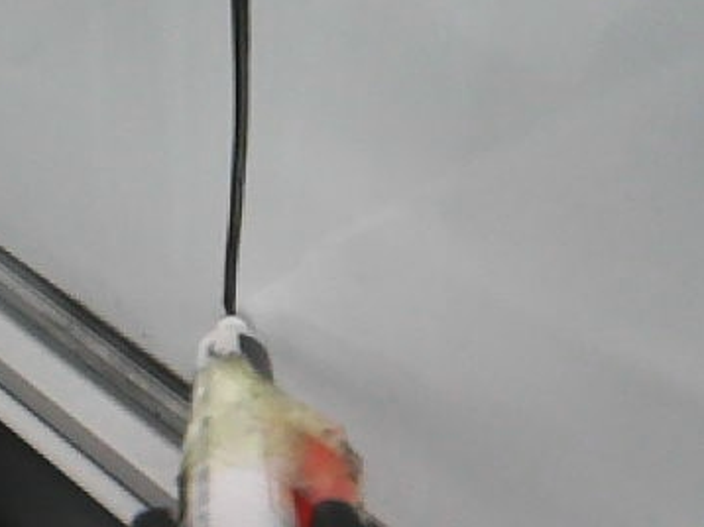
### Does the gap between the lens and the spot at (478,8) exceed 20 cm? True or false?
false

### Give the range difference of the spot at (26,398) relative to the spot at (203,423). (in centimeters)
17.1

### What's the range from the camera to the spot at (197,303)? (in centimeters)
21.4

### What's the camera depth reading for the spot at (406,354)? (in centimeters)
17.8

### Estimate how far from the lens the spot at (535,85) is. (in centimeters)
13.0

